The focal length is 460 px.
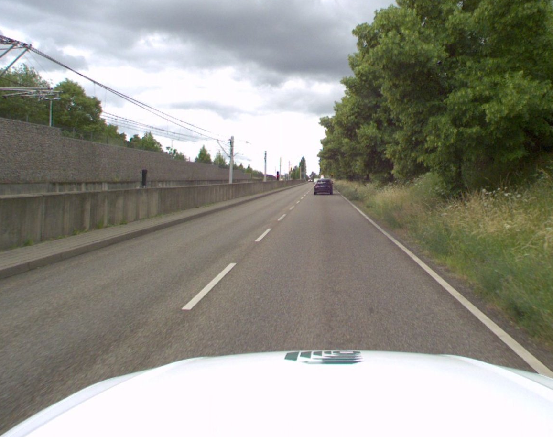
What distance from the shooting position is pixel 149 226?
47.0 ft

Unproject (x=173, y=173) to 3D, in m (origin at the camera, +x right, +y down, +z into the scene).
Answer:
(-10.45, -4.79, 49.28)

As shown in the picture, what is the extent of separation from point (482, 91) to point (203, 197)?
1576cm

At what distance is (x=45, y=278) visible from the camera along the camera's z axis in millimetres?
7794

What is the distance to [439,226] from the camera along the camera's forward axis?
9770mm

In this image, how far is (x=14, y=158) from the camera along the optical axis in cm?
2460

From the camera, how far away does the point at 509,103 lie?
10116mm

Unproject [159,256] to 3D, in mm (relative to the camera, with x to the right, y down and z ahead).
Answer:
(-2291, 721, 9667)

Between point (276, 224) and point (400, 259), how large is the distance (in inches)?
298

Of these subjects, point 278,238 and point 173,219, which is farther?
point 173,219

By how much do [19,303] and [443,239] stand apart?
741cm

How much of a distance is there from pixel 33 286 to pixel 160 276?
179 cm

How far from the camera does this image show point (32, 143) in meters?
26.0

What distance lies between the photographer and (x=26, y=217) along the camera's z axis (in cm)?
1008

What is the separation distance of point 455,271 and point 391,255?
6.04 feet

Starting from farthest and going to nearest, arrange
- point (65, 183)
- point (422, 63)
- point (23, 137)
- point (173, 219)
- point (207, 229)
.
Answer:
point (65, 183)
point (23, 137)
point (173, 219)
point (207, 229)
point (422, 63)

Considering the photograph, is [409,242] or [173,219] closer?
[409,242]

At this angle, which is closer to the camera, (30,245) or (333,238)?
(30,245)

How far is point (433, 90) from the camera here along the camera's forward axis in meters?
12.7

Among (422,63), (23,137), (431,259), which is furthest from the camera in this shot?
(23,137)

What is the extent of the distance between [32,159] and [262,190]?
23549 millimetres

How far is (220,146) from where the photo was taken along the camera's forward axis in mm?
54106

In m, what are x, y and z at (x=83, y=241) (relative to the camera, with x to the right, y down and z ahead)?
(-4.35, 0.47, 11.16)
